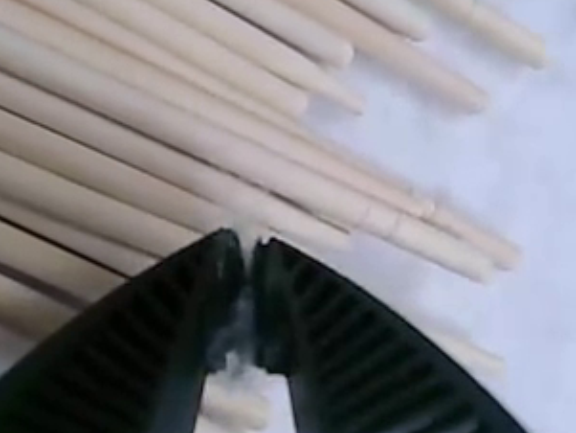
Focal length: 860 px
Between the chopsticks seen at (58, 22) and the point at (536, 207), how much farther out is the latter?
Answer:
3.7 cm
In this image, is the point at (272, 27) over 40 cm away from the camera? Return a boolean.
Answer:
False
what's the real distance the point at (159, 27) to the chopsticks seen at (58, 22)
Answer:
1.7 cm
